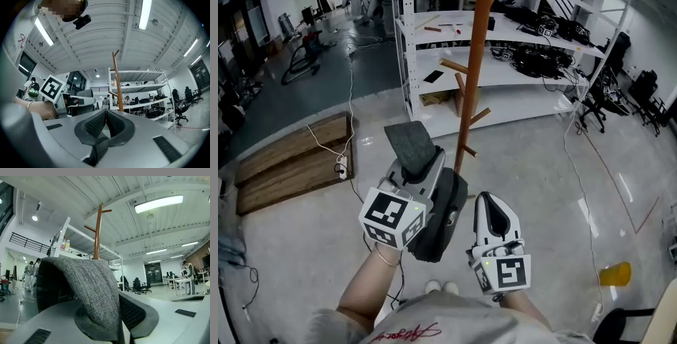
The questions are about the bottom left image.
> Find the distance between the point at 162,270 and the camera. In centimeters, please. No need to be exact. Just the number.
494
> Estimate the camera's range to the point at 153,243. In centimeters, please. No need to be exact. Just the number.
320
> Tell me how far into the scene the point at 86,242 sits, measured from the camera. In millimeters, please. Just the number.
1323
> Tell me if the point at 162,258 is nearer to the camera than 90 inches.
no
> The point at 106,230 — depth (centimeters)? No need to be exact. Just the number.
254
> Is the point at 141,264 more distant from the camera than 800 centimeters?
no
